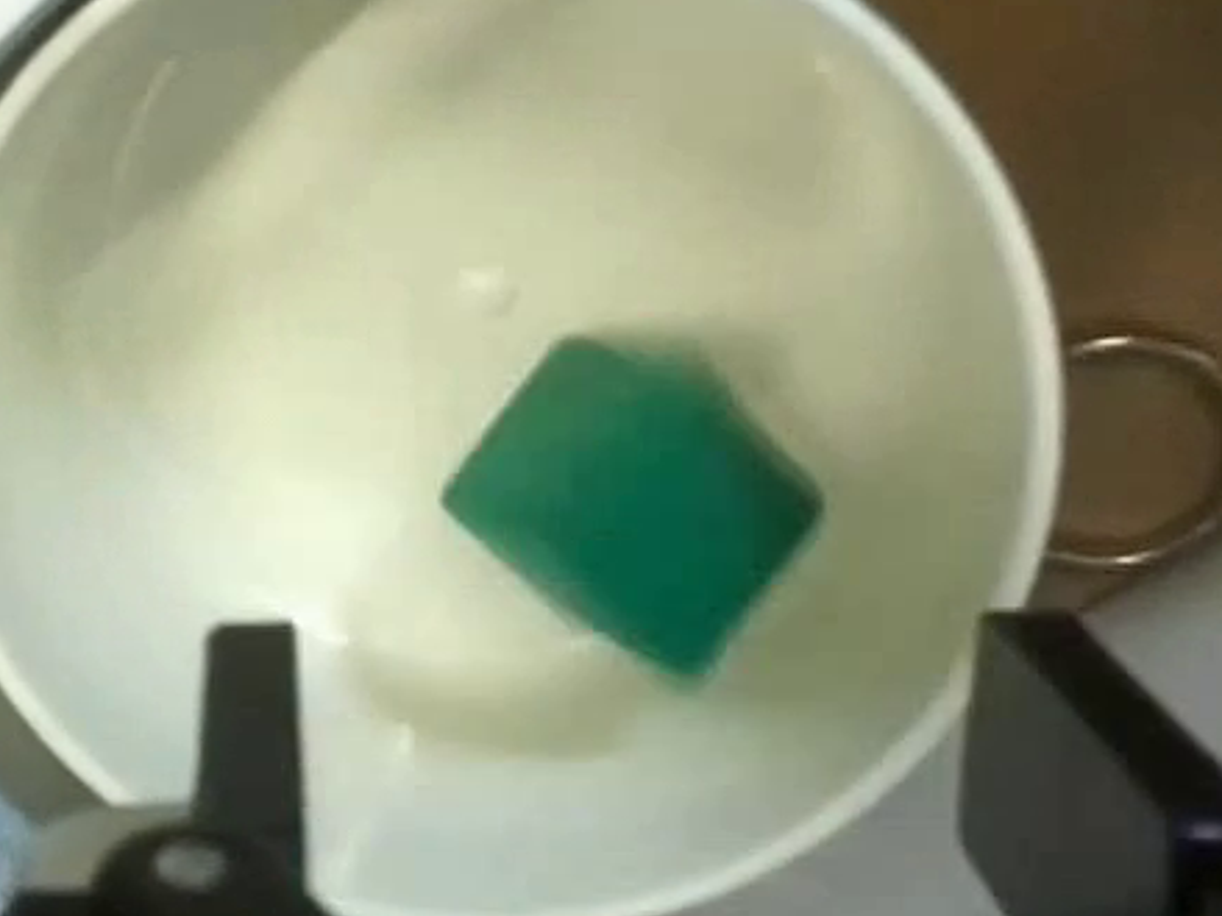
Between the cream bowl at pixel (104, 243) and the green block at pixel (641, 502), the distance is 7.6 cm.
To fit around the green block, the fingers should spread 4.1 cm.
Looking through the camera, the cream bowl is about 25.9 cm away.
